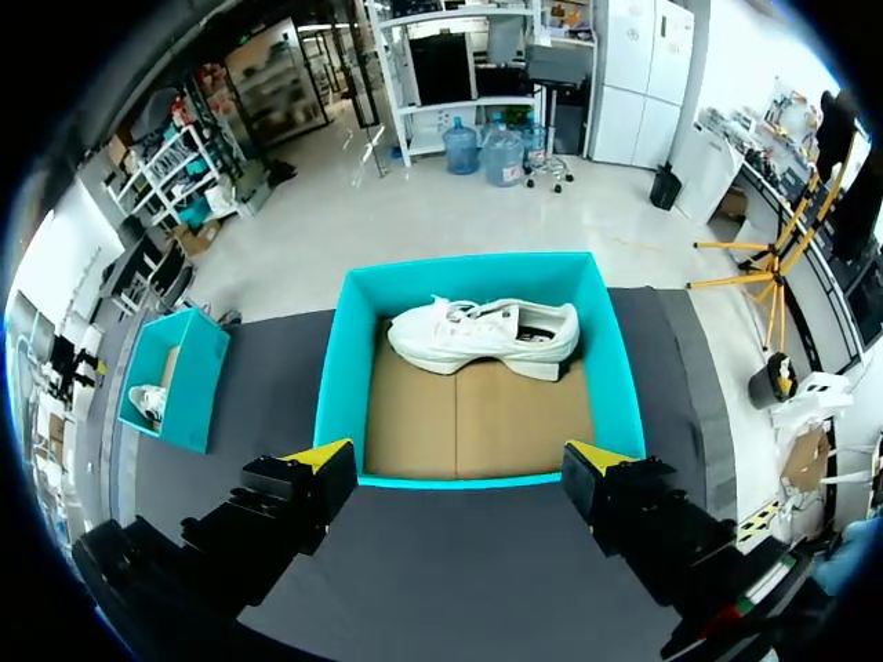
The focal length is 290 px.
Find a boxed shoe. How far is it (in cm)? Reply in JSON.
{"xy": [483, 426], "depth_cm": 41.6}
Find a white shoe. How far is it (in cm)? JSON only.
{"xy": [446, 334], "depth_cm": 40.0}
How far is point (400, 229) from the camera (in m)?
1.825
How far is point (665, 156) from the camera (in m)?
1.889
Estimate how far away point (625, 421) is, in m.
0.295
